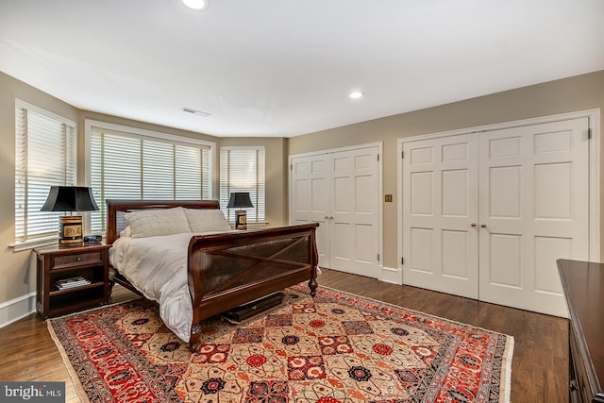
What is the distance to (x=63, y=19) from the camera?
6.07ft

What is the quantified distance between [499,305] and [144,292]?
12.1ft

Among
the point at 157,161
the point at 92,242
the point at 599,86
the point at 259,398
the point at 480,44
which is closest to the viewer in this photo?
the point at 259,398

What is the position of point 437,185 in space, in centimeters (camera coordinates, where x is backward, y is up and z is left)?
(-354, 20, -170)

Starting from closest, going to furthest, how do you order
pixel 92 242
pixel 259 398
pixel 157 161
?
pixel 259 398 → pixel 92 242 → pixel 157 161

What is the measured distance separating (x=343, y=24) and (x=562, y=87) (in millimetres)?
2426

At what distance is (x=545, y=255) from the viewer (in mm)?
2881

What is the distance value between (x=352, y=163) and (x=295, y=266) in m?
1.96

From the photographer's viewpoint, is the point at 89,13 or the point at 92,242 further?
the point at 92,242

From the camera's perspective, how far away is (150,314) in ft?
9.24

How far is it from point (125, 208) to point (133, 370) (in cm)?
254

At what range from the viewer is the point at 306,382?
5.87ft

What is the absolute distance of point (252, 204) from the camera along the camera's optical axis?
16.3ft

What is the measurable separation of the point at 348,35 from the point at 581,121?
245 cm

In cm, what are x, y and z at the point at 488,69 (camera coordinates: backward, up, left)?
(-255, 119, -169)

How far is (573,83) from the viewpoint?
2707mm

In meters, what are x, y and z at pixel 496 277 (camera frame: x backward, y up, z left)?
(-3.14, -0.84, -2.17)

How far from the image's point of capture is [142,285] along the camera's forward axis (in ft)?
8.66

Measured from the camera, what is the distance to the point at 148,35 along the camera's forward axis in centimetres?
201

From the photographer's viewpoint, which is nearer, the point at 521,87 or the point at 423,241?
the point at 521,87

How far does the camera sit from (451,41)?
210 centimetres

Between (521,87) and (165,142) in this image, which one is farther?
(165,142)

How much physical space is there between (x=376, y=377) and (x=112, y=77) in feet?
11.2
